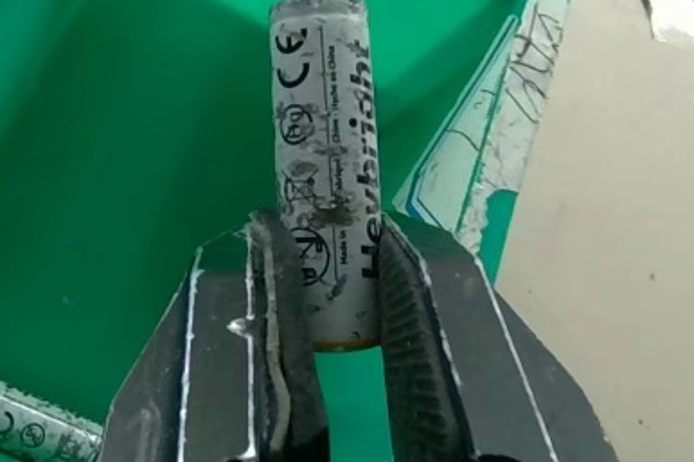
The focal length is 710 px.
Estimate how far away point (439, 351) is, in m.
0.066
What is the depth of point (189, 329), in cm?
6.7
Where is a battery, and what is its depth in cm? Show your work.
Pixel: (322, 169)
Edge pixels: (277, 174), (378, 167)
Apparent size = √((378 − 277)² + (174 − 167)²) = 101 px
Physical size ≈ 1.4 cm
Distance = focal length × physical size ÷ apparent size = 710 × 1.4 ÷ 101 = 9.8 cm
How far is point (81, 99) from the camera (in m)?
0.190
